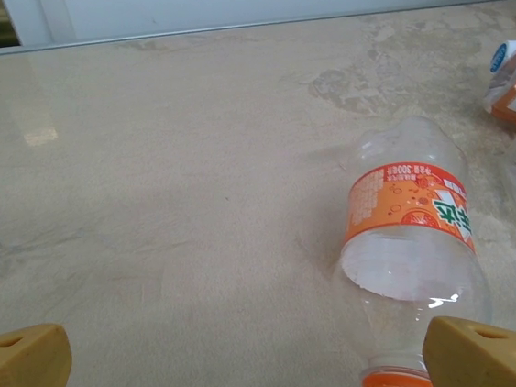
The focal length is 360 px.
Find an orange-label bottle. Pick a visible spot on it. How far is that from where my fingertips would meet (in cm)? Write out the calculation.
Where the fingertips would meet: at (243, 335), depth ≈ 9.4 cm
Orange-label bottle: at (409, 235), depth ≈ 14.7 cm
Ahead = object depth − fingertip depth = 14.7 − 9.4 = 5.3 cm
Right of the fingertips ≈ 6.9 cm
Down from the fingertips ≈ -2.2 cm
Total distance = √(ahead² + right² + down²) = √(5.3² + 6.9² + (-2.2)²) = 9.0 cm
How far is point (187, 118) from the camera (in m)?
0.287
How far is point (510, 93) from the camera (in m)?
0.261
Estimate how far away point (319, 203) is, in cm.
23.1
